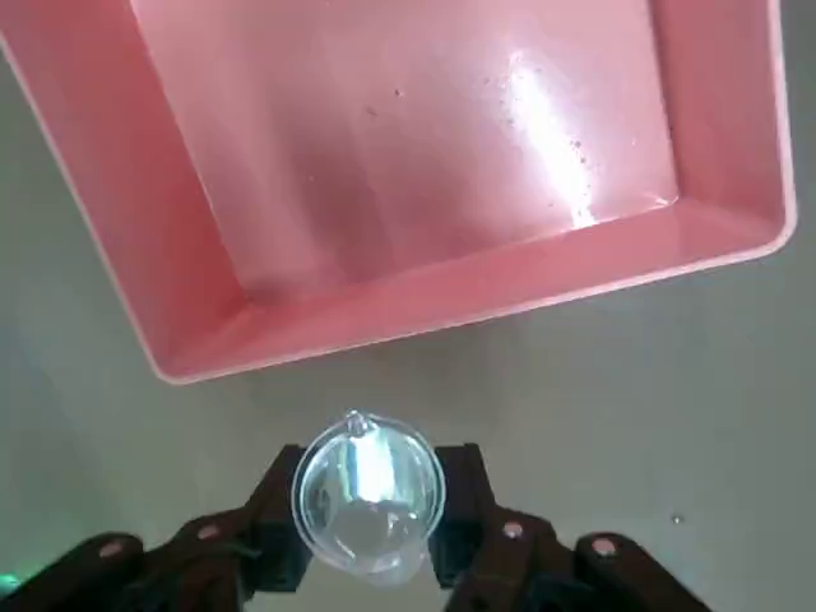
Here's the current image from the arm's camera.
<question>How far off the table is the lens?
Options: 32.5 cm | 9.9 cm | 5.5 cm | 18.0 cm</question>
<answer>32.5 cm</answer>
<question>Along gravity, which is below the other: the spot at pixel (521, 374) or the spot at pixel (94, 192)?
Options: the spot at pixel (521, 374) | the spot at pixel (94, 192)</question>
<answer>the spot at pixel (521, 374)</answer>
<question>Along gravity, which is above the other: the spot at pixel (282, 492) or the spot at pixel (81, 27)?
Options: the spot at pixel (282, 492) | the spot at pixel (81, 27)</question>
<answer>the spot at pixel (282, 492)</answer>
